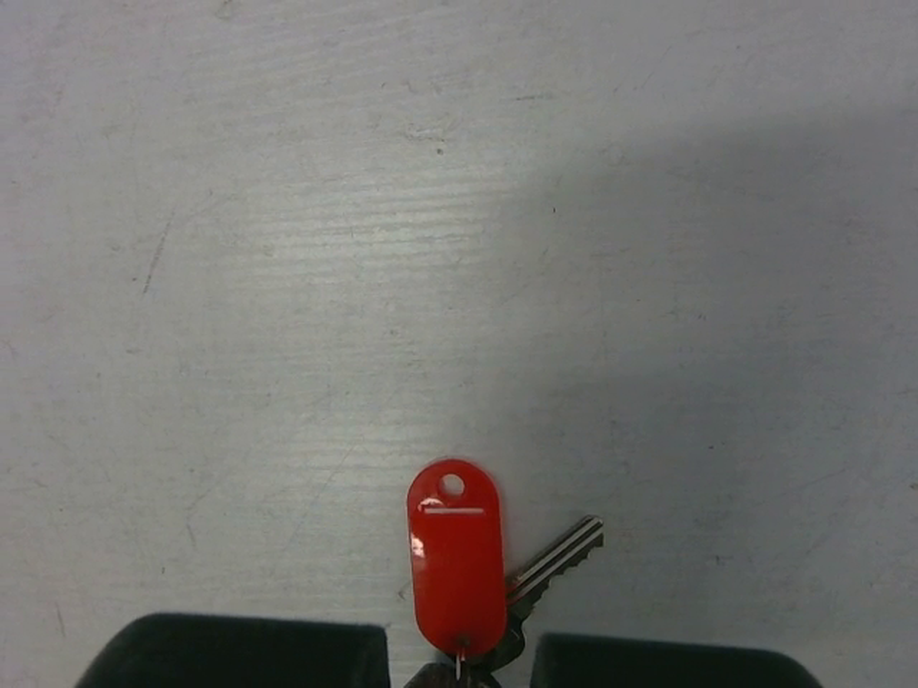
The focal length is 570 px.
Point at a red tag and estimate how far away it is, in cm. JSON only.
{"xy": [453, 502], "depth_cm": 12.3}
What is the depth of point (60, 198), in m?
0.121
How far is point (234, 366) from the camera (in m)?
0.127
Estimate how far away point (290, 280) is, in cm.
11.9
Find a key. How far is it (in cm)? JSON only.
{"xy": [527, 584], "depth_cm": 12.9}
